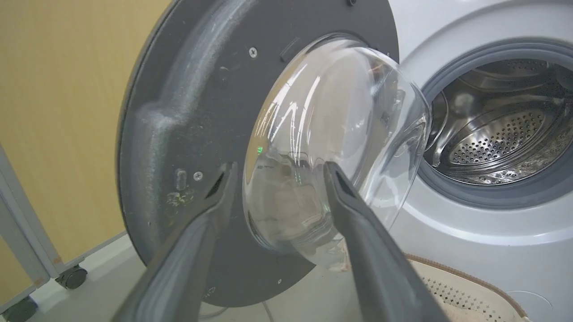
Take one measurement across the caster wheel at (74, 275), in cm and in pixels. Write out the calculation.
Real size ≈ 7.2 cm
Opposite edges: (62, 287), (82, 268)
Apparent size = √((82 - 62)² + (287 - 268)²) = 28 px
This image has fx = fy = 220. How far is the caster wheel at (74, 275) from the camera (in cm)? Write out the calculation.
Depth = focal length · real size / apparent size = 220 · 7.2 / 28 = 56.6 cm
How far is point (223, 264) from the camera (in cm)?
23.1
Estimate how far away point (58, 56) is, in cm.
45.8
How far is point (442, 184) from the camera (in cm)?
50.2
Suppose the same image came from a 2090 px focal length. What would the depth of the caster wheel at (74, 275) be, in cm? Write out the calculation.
Depth = focal length · real size / apparent size = 2090 · 7.2 / 28 = 537.4 cm
